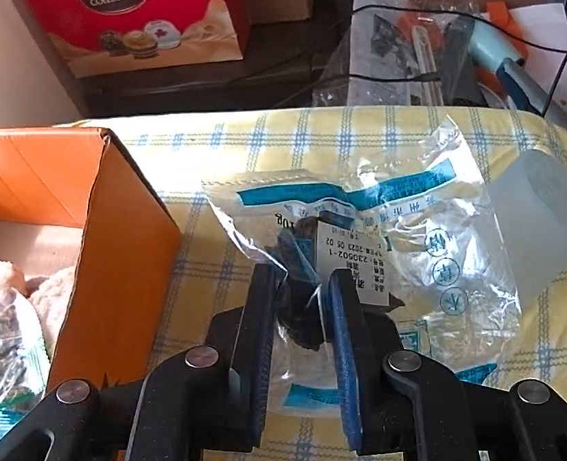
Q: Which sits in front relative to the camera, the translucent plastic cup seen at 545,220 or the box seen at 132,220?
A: translucent plastic cup
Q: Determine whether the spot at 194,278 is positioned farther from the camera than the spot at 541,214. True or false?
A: true
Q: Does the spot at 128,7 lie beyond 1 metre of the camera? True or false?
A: false
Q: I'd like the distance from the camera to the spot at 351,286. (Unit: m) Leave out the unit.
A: 0.108
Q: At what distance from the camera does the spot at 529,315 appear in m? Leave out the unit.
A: 0.192
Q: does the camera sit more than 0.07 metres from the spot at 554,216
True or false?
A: true
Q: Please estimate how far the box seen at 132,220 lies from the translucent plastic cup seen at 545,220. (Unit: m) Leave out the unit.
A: 0.185
